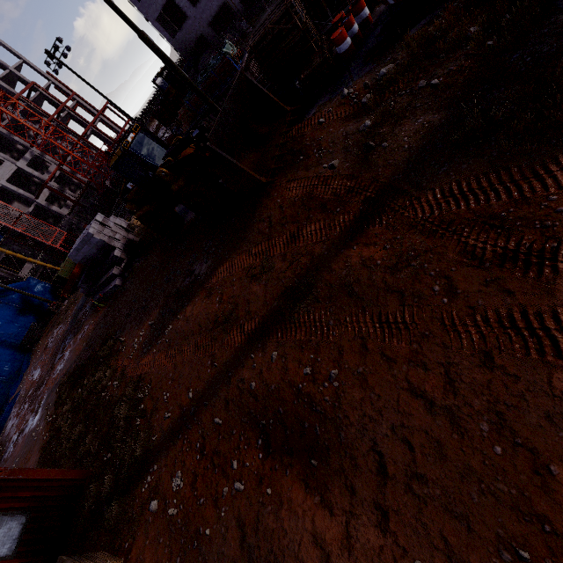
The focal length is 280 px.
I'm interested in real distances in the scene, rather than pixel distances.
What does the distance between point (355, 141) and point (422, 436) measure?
7535mm

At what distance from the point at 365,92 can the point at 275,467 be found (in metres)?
10.6

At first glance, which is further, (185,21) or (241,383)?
(185,21)

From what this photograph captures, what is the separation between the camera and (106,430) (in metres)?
10.7

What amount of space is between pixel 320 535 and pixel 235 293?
19.9ft

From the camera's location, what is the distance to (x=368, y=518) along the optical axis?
3.95m

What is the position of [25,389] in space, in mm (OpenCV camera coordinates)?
(-23058, 9690, 25312)

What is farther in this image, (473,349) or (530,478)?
(473,349)

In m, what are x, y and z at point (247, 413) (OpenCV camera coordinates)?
(-0.78, 3.03, 6.48)

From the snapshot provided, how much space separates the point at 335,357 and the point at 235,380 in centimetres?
285

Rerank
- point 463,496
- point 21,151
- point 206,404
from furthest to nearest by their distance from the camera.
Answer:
point 21,151 > point 206,404 > point 463,496

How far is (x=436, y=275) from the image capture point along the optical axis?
4828 mm

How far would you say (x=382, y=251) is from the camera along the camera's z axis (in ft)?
18.8

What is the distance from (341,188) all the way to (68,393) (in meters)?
18.0

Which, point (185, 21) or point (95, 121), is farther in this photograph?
point (95, 121)

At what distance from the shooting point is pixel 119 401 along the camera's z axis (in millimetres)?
10539

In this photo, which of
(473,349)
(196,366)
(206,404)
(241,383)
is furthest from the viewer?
(196,366)

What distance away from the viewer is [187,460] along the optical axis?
7020 millimetres

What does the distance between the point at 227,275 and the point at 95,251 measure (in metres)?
15.2

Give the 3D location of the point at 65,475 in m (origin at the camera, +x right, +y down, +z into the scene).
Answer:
(-7.17, 6.44, 9.34)

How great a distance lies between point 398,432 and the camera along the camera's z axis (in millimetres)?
4195

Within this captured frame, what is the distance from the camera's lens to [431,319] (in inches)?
181

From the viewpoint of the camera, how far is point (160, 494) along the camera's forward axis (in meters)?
7.09
